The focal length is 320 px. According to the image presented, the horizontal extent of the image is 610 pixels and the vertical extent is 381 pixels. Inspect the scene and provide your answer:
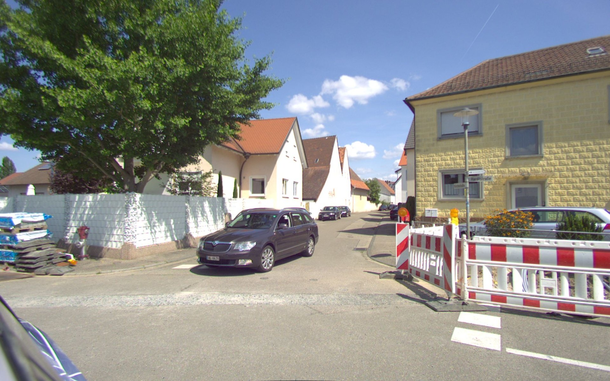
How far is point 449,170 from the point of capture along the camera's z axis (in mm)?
14942

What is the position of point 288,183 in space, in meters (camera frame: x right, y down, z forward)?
(-0.91, -0.50, 25.22)

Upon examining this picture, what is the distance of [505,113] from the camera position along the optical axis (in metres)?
13.8

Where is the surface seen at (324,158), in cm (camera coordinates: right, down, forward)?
(315, -397, 4170)

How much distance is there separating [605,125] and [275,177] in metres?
16.8

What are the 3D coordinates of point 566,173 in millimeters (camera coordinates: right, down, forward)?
(10634, -635, 12651)

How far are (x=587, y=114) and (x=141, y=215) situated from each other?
16.8 metres

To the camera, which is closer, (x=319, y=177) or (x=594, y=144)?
(x=594, y=144)

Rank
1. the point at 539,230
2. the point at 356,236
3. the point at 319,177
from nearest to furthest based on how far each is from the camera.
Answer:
the point at 539,230 → the point at 356,236 → the point at 319,177

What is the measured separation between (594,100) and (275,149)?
1635 centimetres

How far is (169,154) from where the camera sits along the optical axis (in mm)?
10520

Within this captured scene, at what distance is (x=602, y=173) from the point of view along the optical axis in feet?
39.6

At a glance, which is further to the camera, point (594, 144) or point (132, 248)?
point (594, 144)

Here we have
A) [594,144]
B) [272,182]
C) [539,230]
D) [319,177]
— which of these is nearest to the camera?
[539,230]

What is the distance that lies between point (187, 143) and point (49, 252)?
4769mm

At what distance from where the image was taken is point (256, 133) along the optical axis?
2500 centimetres

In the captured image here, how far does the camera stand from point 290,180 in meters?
25.7

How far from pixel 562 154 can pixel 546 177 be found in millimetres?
1005

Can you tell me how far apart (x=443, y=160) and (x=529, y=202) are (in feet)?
12.7

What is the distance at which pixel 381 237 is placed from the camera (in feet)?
54.5

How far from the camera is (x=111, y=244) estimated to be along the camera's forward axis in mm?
9663

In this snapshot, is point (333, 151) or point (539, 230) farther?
point (333, 151)

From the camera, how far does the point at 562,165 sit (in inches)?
501
